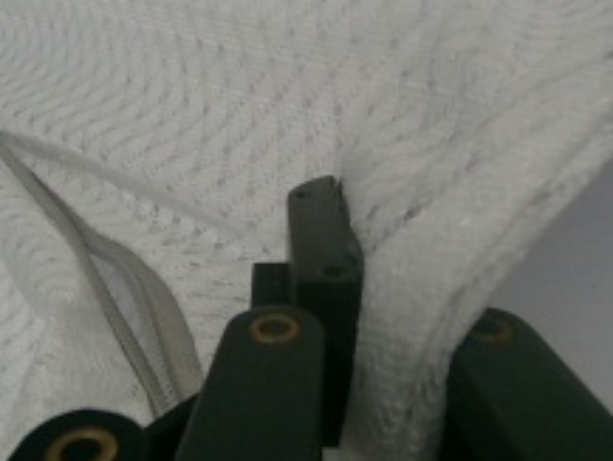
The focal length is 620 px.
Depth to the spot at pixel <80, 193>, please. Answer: ~18.2 cm
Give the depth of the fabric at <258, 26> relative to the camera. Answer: ~16.7 cm
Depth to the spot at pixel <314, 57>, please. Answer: ~16.1 cm
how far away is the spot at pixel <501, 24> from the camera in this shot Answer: ~13.5 cm
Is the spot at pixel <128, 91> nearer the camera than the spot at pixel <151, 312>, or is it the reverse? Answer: The spot at pixel <151, 312>
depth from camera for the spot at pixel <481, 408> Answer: ~6.2 cm
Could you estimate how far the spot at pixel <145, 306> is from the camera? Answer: ~15.9 cm
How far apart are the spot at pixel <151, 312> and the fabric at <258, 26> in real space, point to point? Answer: ~8.2 cm
